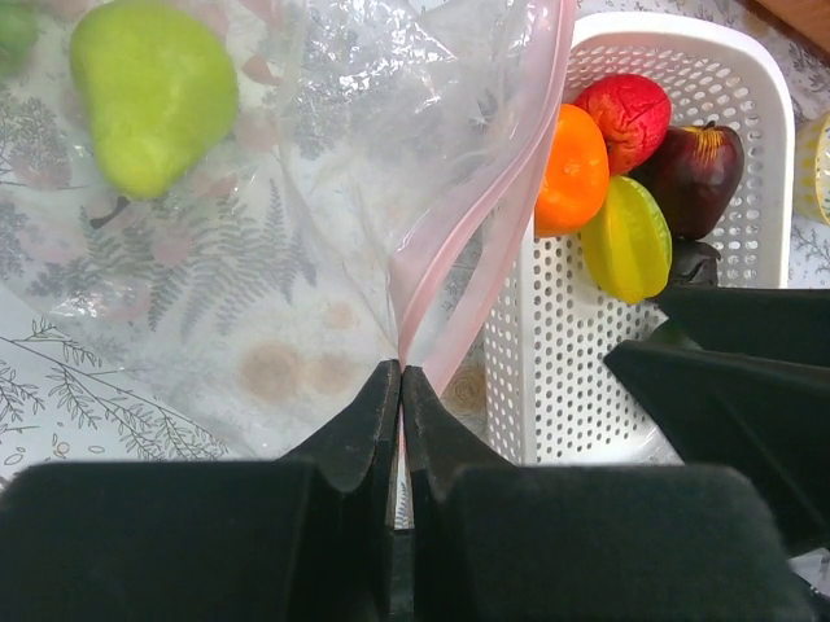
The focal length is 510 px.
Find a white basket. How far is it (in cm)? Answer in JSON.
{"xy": [558, 407], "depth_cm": 41.5}
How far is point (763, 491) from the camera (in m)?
0.16
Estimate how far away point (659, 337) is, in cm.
41.7
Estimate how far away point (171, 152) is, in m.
0.25
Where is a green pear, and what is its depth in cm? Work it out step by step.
Position in the image: (153, 77)
Edges: (88, 112), (234, 71)
Size in pixels = sqrt((234 - 88)**2 + (112 - 71)**2) = 152 px
Real size ~ 7.3 cm
Distance = focal length * real size / size in pixels = 510 * 7.3 / 152 = 24.5 cm
